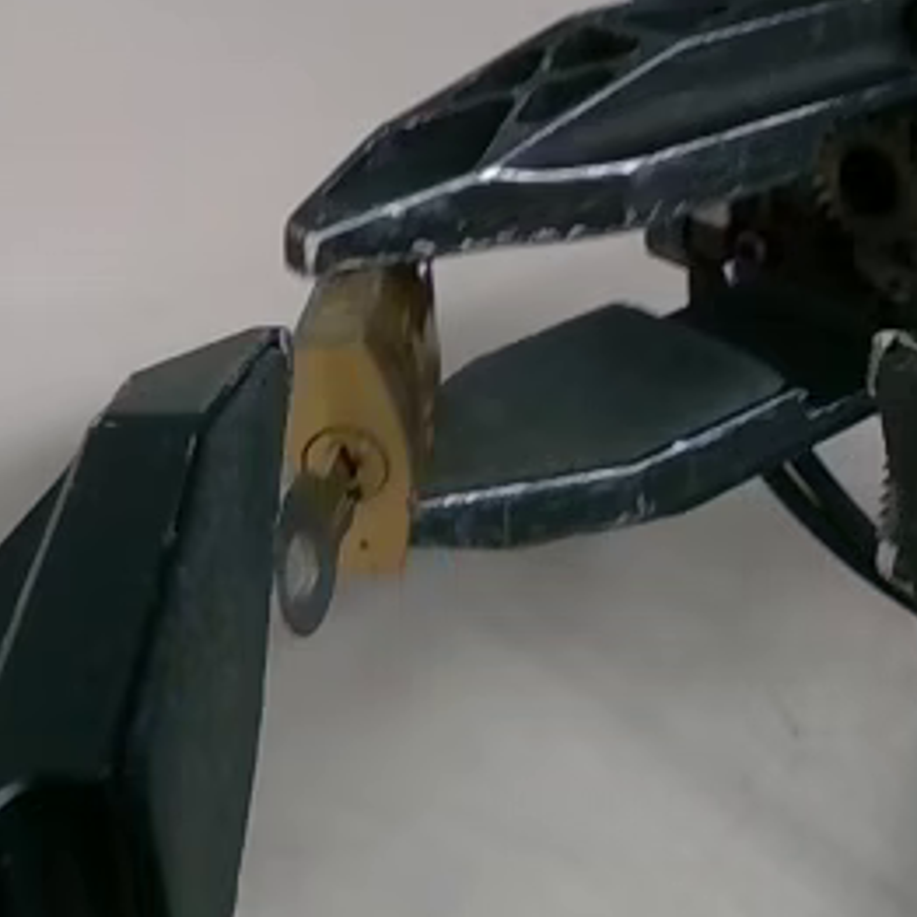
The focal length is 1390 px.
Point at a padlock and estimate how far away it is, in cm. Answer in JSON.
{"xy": [358, 442], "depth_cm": 11.9}
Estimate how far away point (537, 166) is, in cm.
12.5
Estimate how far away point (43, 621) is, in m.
0.07
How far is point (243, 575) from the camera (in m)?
0.08
